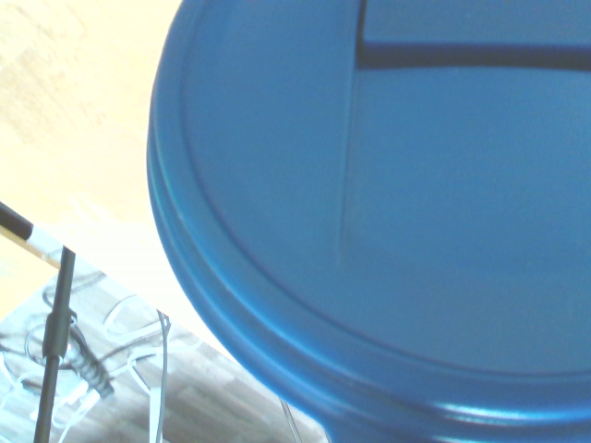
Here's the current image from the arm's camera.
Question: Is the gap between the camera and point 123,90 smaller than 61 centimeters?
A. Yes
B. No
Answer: A

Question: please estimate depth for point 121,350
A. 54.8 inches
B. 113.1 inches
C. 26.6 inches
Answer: A

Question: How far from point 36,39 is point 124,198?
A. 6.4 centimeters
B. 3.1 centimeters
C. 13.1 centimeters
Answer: C

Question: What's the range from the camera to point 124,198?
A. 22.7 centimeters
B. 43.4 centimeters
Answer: B

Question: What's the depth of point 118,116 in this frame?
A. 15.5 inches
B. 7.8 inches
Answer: A

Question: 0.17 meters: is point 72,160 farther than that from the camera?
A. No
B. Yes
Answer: B

